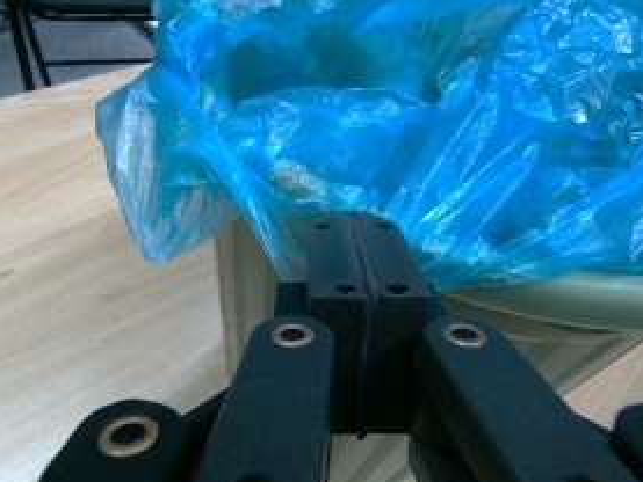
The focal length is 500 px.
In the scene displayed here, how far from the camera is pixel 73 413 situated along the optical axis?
0.258 m

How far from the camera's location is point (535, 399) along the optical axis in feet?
0.205

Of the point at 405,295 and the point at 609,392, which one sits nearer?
the point at 405,295

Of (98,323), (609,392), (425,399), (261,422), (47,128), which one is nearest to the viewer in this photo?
(261,422)

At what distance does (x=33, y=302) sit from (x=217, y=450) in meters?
0.295

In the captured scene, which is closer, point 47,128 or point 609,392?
point 609,392

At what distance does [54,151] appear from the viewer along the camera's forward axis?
39.3cm

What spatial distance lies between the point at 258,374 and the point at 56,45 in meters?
1.858

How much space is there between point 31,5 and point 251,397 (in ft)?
3.785

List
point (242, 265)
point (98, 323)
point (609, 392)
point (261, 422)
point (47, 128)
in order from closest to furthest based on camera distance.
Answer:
1. point (261, 422)
2. point (242, 265)
3. point (98, 323)
4. point (609, 392)
5. point (47, 128)

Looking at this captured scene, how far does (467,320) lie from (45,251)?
1.053 ft

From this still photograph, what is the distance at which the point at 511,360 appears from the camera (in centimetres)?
7.0

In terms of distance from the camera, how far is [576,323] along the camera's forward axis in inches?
4.70

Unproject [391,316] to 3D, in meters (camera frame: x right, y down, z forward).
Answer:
(0.011, 0.012, 0.081)

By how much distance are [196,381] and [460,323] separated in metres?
0.234

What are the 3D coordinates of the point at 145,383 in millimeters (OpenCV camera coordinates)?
(-99, 80, 277)

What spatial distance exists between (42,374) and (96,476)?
0.258 meters

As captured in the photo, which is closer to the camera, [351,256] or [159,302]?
[351,256]

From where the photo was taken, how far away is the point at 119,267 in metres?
0.328

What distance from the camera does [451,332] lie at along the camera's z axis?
77mm

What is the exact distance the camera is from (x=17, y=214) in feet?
1.123

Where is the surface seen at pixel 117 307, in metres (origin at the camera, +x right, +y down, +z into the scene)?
(-0.127, 0.041, 0.307)

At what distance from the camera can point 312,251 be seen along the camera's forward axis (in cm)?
9.5
